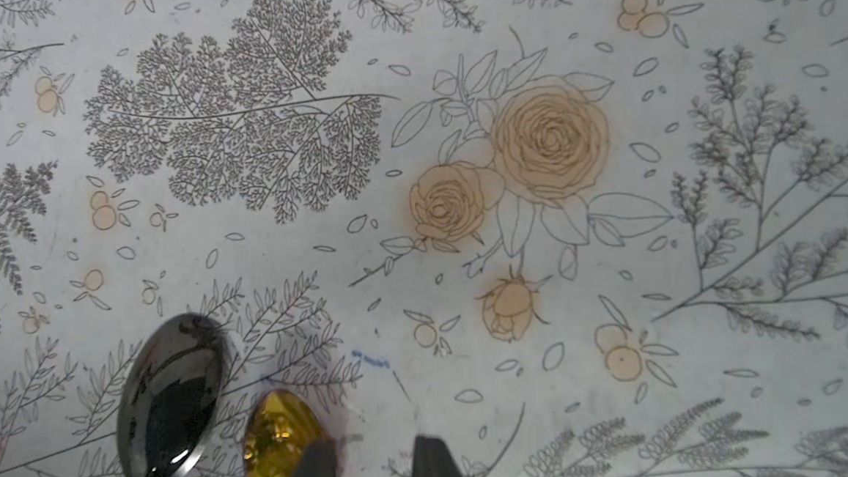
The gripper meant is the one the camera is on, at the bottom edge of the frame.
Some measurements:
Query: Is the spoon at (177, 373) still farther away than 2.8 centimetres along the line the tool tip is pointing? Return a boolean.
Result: True
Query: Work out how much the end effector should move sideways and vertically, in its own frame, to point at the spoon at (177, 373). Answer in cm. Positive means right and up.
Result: (-7.1, -4.7)
